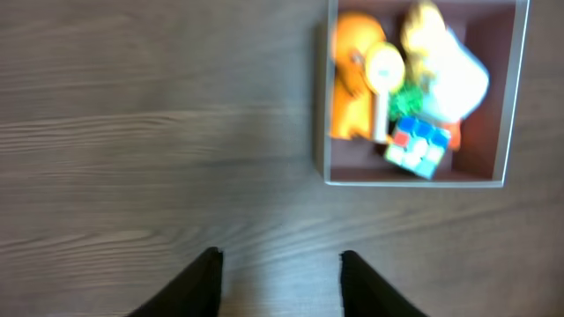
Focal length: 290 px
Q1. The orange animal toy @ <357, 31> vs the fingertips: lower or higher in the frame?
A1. Higher.

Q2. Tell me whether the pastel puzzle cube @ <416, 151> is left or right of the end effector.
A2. Right.

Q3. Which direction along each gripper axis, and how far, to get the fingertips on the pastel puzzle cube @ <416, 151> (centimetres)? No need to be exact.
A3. 15cm right, then 6cm down, then 22cm forward.

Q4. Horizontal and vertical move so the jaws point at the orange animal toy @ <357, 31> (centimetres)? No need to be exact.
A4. 8cm right, then 6cm up.

